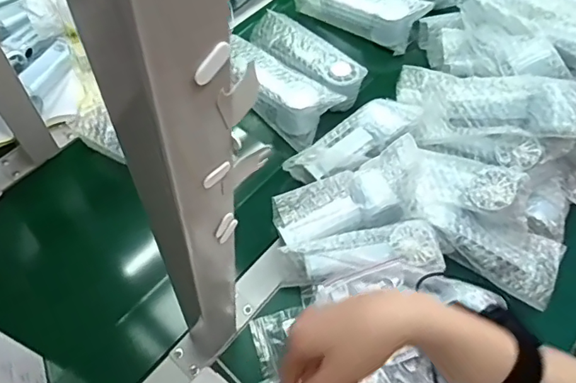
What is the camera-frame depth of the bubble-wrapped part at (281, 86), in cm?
72.4
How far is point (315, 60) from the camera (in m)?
0.721
